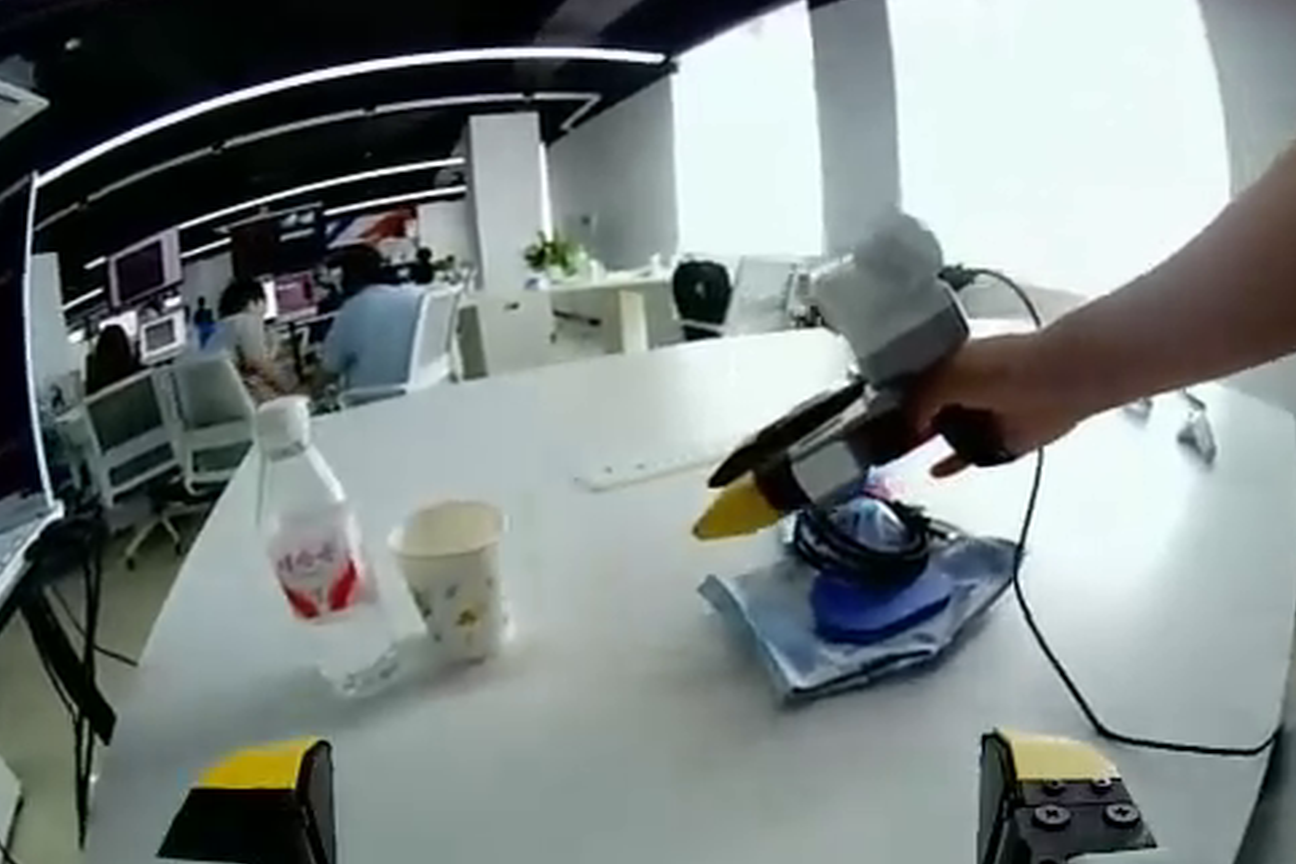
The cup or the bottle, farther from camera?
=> cup
